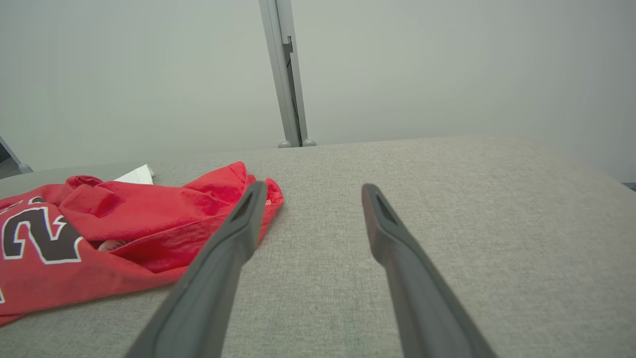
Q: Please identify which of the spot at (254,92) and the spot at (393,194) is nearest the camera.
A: spot at (393,194)
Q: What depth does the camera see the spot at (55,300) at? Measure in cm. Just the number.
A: 16.8
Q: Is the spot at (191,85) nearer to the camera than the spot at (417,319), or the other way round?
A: spot at (417,319)
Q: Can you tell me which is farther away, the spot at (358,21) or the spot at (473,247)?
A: spot at (358,21)
